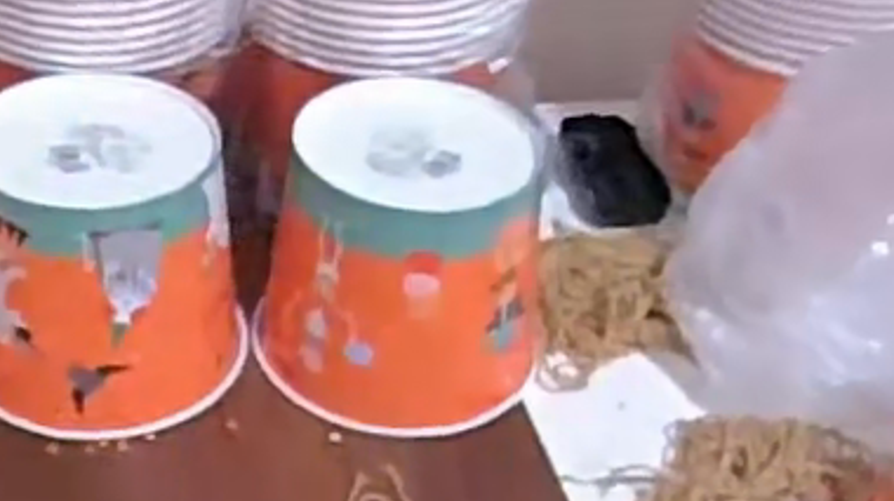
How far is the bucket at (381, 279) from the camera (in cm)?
75.5
